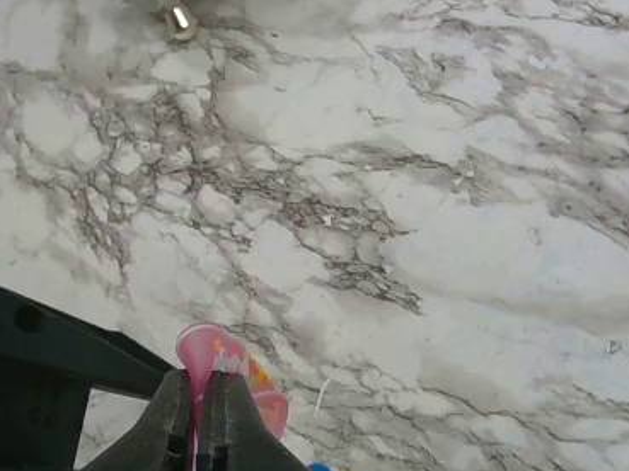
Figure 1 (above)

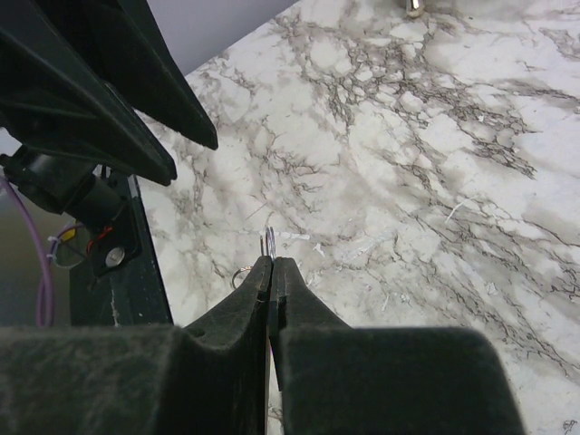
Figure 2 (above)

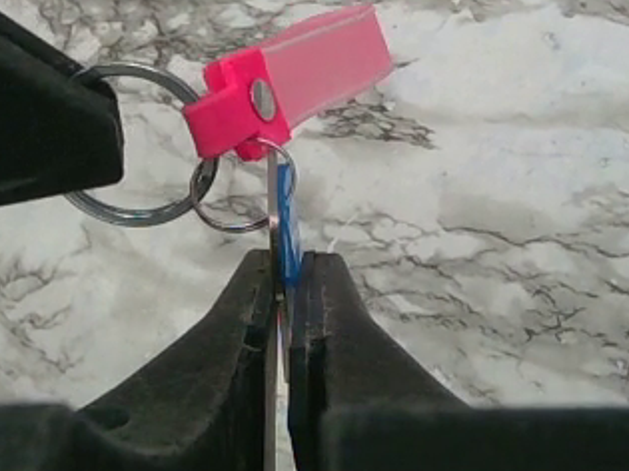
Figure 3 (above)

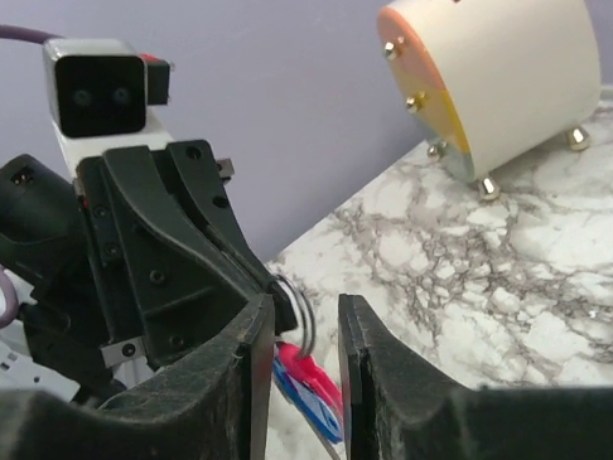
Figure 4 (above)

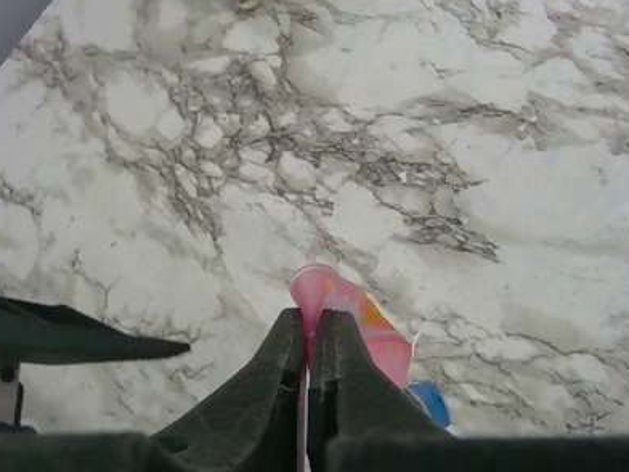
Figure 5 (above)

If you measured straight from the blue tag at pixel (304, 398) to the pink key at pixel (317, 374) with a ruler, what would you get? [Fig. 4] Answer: Around 1.2 cm
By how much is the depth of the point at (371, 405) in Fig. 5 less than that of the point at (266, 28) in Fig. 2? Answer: 56.6 cm
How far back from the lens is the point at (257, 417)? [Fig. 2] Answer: Around 7.1 cm
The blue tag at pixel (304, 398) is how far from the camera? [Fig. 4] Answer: Around 16.7 cm
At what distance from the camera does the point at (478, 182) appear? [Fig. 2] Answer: Around 34.1 cm
